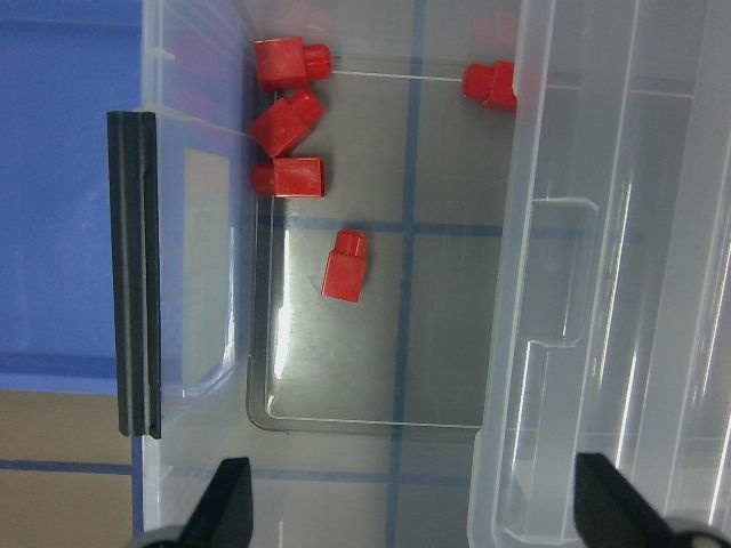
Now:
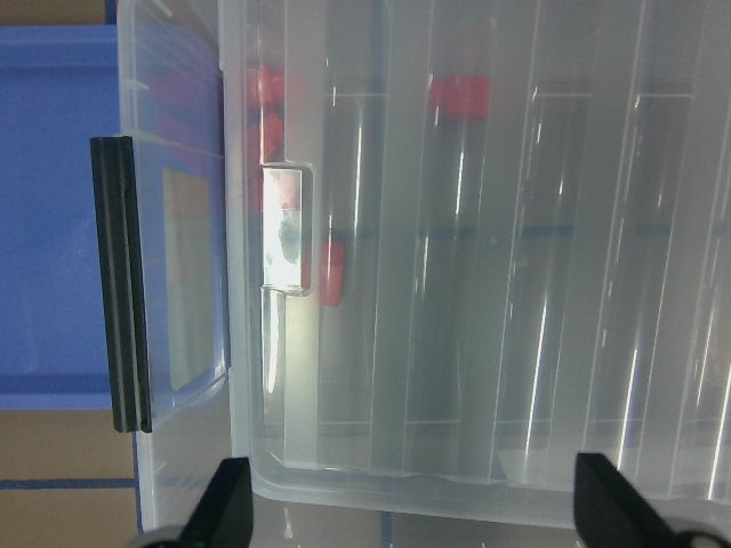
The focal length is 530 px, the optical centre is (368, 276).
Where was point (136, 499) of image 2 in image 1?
[133, 489]
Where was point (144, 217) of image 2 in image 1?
[163, 203]
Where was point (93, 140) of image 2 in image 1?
[110, 114]
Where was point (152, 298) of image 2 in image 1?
[168, 292]
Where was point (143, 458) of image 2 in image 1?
[148, 462]
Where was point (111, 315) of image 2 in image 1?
[122, 309]
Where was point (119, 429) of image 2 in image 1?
[125, 432]
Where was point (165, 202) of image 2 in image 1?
[185, 186]
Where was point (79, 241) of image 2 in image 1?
[83, 214]
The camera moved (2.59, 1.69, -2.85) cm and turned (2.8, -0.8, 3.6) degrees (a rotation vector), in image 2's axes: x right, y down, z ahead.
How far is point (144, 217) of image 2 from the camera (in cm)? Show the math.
In image 1: (163, 203)
Lens distortion: small
Corrected for the turn = (163, 203) rotated by (-2.8, 0.8, -3.6) degrees = (169, 242)
Parallax in x = 169 - 144 = 25 px
Pixels from centre = 169 - 368 = -199 px
Depth = (focal length × move right - pixels from centre × move ahead) / parallax = (530 × 2.59 - (-199) × (-2.85)) / 25 = (1372.7 - 567.15) / 25 = 805.55 / 25 = 32.2 cm
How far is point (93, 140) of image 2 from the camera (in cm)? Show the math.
In image 1: (110, 114)
Lens distortion: small
Corrected for the turn = (110, 114) rotated by (-2.8, 0.8, -3.6) degrees = (114, 159)
Parallax in x = 114 - 93 = 21 px
Pixels from centre = 114 - 368 = -254 px
Depth = (focal length × move right - pixels from centre × move ahead) / parallax = (530 × 2.59 - (-254) × (-2.85)) / 21 = (1372.7 - 723.9) / 21 = 648.8 / 21 = 30.9 cm
